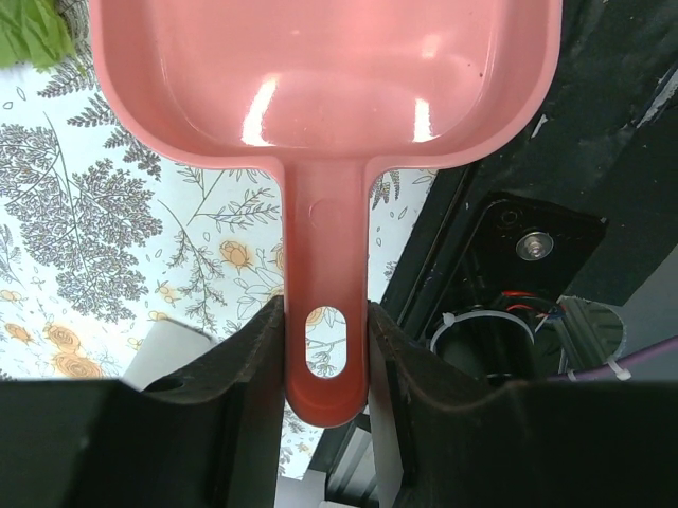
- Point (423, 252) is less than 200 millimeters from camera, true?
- no
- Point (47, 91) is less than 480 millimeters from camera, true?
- yes
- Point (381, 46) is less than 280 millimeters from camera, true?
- yes
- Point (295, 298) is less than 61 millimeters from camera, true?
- no
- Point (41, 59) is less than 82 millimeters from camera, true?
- no
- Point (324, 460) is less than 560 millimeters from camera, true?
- yes
